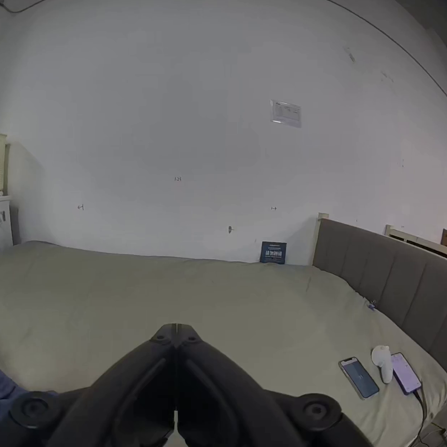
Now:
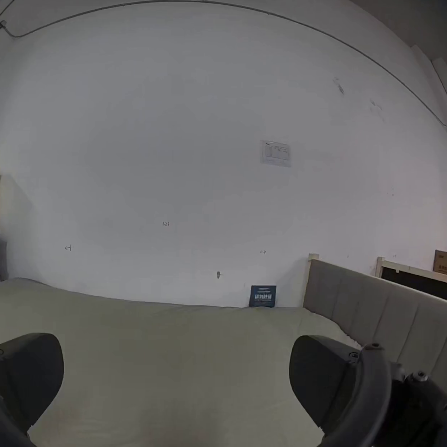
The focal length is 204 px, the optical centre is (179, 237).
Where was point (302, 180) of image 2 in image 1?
[312, 140]
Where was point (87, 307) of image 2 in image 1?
[101, 261]
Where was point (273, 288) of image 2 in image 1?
[284, 245]
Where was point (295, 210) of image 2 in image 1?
[305, 169]
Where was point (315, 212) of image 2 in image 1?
[325, 172]
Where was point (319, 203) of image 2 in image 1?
[329, 164]
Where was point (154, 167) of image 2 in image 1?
[165, 124]
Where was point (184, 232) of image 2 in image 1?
[196, 187]
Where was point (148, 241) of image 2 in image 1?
[160, 196]
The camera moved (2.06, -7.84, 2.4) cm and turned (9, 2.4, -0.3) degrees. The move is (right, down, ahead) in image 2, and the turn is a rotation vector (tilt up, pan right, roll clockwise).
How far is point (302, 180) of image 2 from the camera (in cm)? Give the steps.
Same point in image 1: (312, 140)
Lens distortion: too large to triangulate
Depth ≈ 116.7 cm
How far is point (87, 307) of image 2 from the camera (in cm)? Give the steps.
Same point in image 1: (101, 261)
Lens distortion: too large to triangulate
Depth ≈ 95.4 cm
